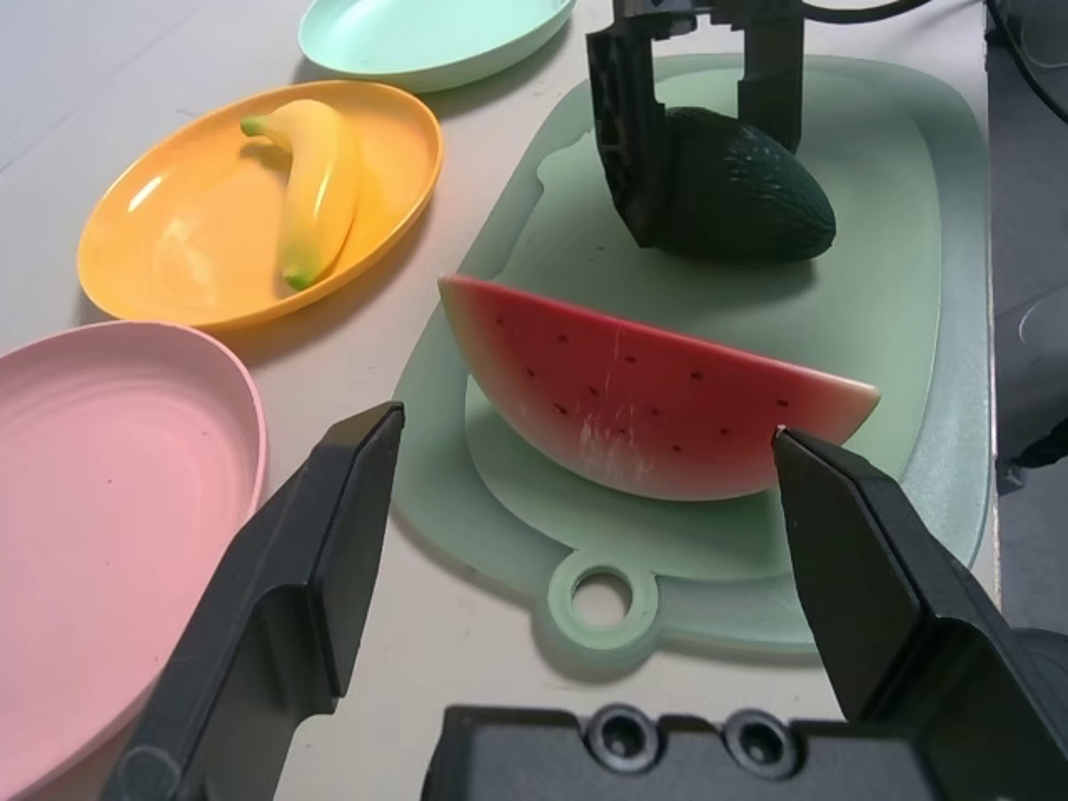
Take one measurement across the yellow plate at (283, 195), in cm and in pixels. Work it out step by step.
True span ~ 19.6 cm
Edges: (86, 294), (436, 120)
Span in pixels = sqrt((436 - 86)**2 + (294 - 120)**2) = 391 px
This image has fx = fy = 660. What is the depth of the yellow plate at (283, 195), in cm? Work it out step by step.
Distance from the camera = focal length * true span / span in pixels = 660 * 19.6 / 391 = 33.1 cm
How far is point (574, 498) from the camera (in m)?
0.217
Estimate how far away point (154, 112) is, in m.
0.454
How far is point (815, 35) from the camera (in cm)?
38.6
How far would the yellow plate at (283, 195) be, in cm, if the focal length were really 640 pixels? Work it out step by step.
Distance from the camera = focal length * true span / span in pixels = 640 * 19.6 / 391 = 32.1 cm
